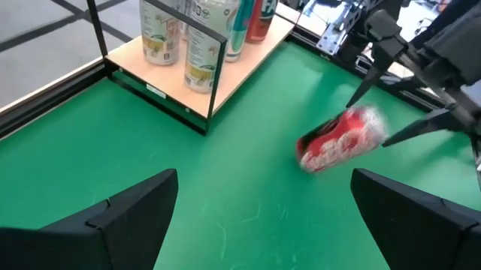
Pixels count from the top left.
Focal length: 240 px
Compute the distance from the fingertips to the red can at (351, 134). Report lengths in centimetres. Answer in a sentence.
=> The distance separating the red can at (351, 134) from the fingertips is 23.9cm.
